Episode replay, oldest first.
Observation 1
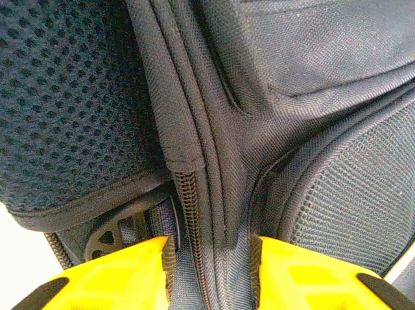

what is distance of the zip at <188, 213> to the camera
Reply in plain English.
Relative to the camera, the zip at <188, 213> sits at a depth of 8.7 centimetres.
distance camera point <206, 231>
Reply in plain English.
The distance between the lens and point <206, 231> is 9.0 centimetres.
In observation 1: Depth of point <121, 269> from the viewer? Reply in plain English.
From the lens, point <121, 269> is about 6.9 centimetres away.
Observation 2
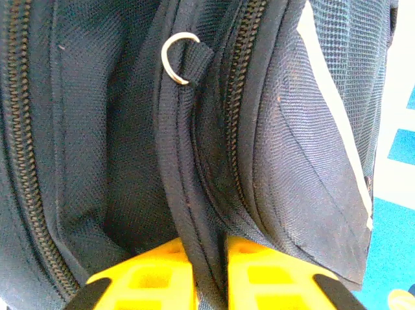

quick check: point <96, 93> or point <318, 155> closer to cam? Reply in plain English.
Looking at point <96, 93> and point <318, 155>, the camera sits closer to point <96, 93>.
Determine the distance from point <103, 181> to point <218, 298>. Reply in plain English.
The distance separating point <103, 181> and point <218, 298> is roughly 5.5 centimetres.
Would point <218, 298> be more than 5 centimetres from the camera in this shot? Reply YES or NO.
YES
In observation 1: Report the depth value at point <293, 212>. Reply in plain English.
The camera sees point <293, 212> at a depth of 9.1 centimetres.
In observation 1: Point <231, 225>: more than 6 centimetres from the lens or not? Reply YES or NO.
YES
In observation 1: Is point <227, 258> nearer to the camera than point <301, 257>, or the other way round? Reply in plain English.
In the depth comparison of point <301, 257> and point <227, 258>, the closer one is point <301, 257>.
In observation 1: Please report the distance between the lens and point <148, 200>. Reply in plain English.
The distance between the camera and point <148, 200> comes out to 9.1 centimetres.
